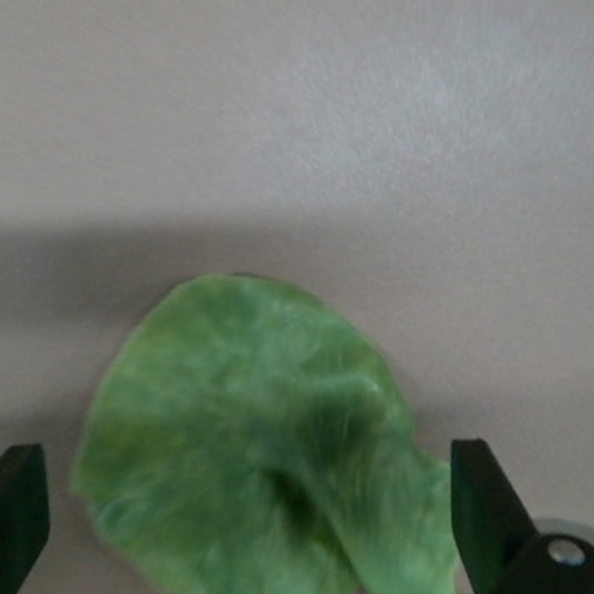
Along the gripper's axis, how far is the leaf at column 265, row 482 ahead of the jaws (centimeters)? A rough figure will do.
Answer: 5 cm
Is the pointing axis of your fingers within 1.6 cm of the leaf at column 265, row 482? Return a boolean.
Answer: false
